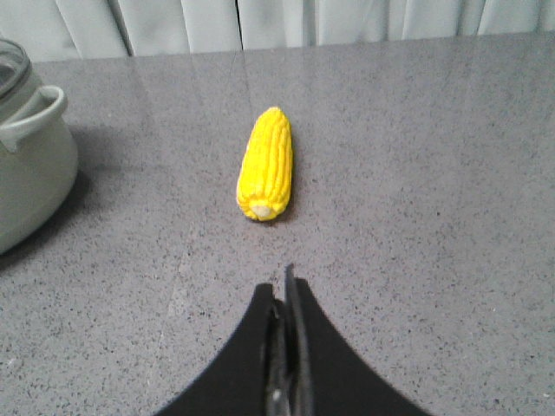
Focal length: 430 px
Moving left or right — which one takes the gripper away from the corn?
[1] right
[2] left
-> [1] right
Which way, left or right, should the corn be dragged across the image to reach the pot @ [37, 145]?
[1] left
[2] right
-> [1] left
